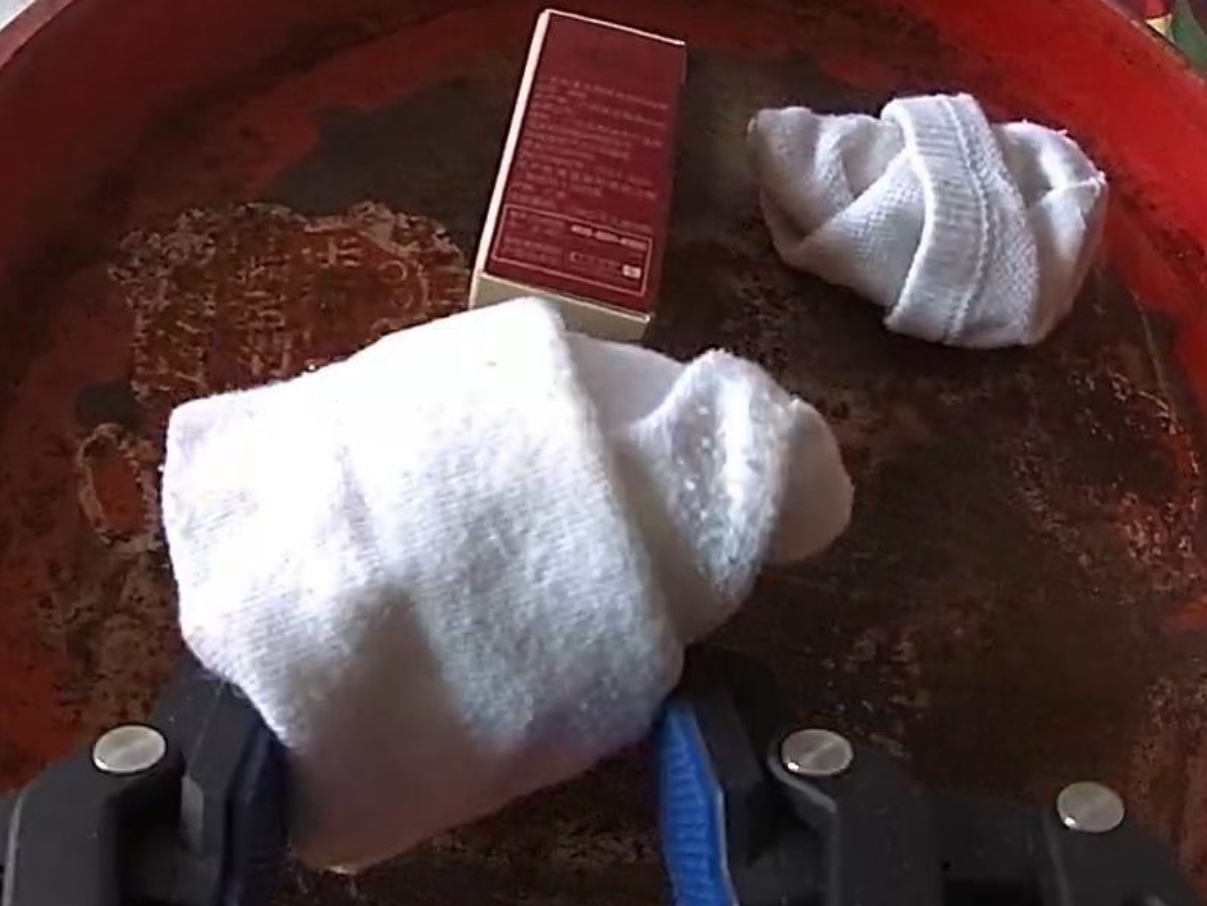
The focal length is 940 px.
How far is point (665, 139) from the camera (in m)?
0.16
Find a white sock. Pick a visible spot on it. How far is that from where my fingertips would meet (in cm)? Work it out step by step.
Where the fingertips would meet: pixel (470, 561), depth ≈ 13.1 cm
White sock: pixel (456, 551), depth ≈ 9.2 cm
Forward = object depth − fingertip depth = 9.2 − 13.1 = -3.9 cm
Right of the fingertips ≈ -0.1 cm
Down from the fingertips ≈ -1.1 cm
Straight-line distance = √(forward² + right² + down²) = √((-3.9)² + (-0.1)² + (-1.1)²) = 4.1 cm
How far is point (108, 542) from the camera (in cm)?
14.4
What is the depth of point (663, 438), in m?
0.10
